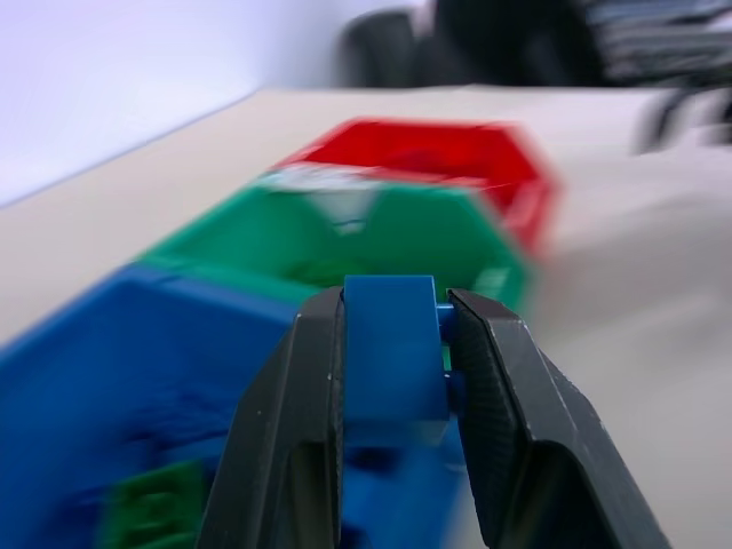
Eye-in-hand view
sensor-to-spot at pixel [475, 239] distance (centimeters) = 24.9
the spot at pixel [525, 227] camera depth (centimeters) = 26.4
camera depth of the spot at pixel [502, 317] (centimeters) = 7.9
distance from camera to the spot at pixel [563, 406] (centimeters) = 6.0
